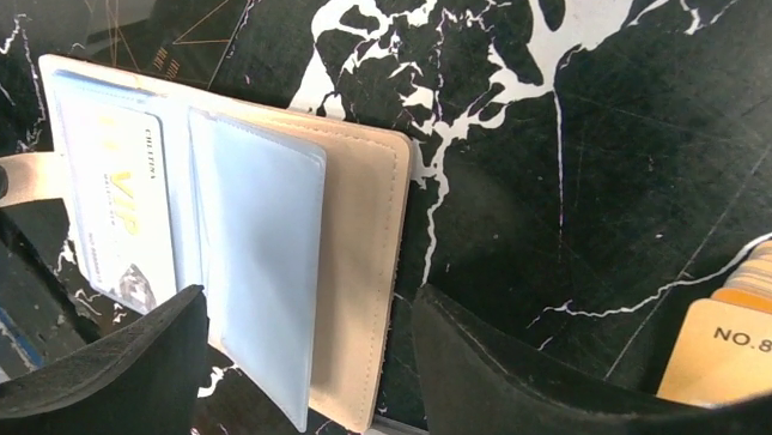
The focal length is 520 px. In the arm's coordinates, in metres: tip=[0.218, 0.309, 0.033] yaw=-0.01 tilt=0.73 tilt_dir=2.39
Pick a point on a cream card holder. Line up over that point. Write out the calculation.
Cream card holder: pixel (260, 134)
Going straight down, the gripper lands at: (332, 275)
Offset right in the image: about -0.022 m
Offset up in the image: about 0.042 m
Image right, in the arm's axes = (cos(yaw), sin(yaw)) = (cos(-0.01), sin(-0.01)) = (1.000, -0.010)
Image up, in the arm's axes = (-sin(yaw), cos(yaw)) = (0.010, 1.000)
Move = offset right * image right + offset up * image up = -0.022 * (1.000, -0.010) + 0.042 * (0.010, 1.000) = (-0.022, 0.042) m
Target = tip + move = (0.218, 0.309) + (-0.022, 0.042) = (0.196, 0.351) m
Length of the move = sqrt((-0.022)^2 + 0.042^2) = 0.047 m
Lined up already (within 0.02 m)? 0.047 >= 0.02, so no
